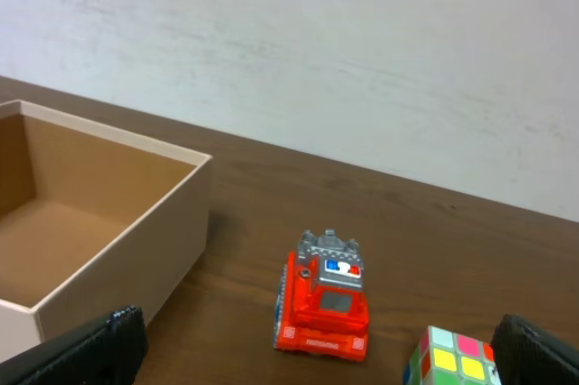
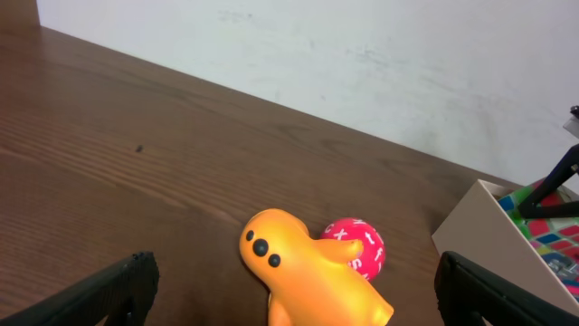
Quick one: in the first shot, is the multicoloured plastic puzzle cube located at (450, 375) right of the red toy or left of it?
Right
